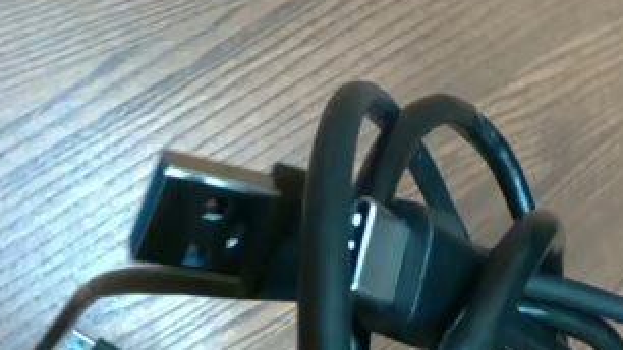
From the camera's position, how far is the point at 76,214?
1.127 ft

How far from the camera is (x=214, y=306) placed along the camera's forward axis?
0.354 meters

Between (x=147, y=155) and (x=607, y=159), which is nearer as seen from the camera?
(x=147, y=155)

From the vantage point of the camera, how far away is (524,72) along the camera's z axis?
1.567 ft

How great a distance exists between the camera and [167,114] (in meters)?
0.374

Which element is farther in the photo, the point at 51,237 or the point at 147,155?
the point at 147,155

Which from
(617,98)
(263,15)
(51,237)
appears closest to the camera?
(51,237)

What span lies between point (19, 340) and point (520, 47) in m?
0.377

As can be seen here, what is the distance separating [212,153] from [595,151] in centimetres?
28.8

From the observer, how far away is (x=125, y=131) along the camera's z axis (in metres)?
0.364

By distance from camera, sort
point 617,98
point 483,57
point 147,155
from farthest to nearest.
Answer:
1. point 617,98
2. point 483,57
3. point 147,155

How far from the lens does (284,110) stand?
0.400 metres

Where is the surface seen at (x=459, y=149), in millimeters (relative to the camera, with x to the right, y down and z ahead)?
(99, -17, 438)

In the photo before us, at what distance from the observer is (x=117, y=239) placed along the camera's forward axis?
0.347 meters

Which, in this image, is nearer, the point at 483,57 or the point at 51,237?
the point at 51,237

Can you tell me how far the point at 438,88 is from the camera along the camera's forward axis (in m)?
0.445

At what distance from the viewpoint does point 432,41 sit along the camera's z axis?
455 mm

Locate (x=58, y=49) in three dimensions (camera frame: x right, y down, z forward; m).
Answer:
(-0.134, -0.067, 0.363)

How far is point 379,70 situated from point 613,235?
0.210 m

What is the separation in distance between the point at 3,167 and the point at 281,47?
6.71 inches

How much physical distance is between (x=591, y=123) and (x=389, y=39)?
174 millimetres

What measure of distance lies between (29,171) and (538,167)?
323 mm

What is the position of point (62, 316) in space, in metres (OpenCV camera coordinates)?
(-0.117, 0.067, 0.321)
